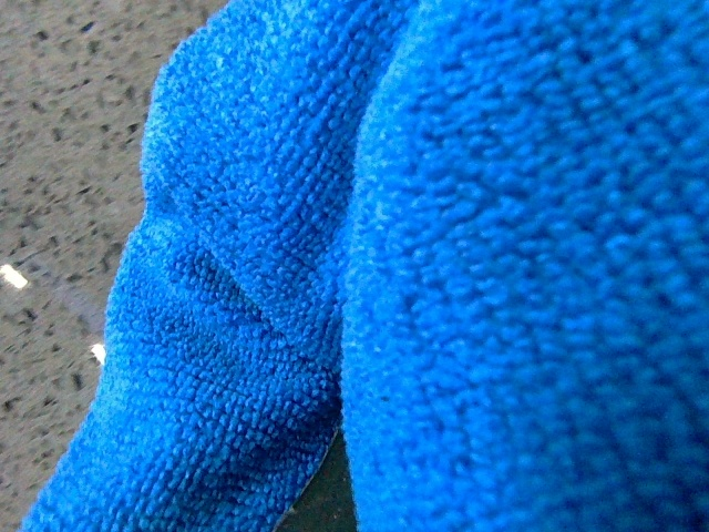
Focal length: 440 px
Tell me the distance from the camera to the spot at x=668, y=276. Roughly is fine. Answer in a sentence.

The distance between the lens and the spot at x=668, y=276 is 60 mm.

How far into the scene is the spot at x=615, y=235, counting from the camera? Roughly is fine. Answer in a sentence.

The distance between the lens and the spot at x=615, y=235 is 63 mm.

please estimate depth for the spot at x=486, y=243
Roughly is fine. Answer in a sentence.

The camera is separated from the spot at x=486, y=243 by 65 mm.

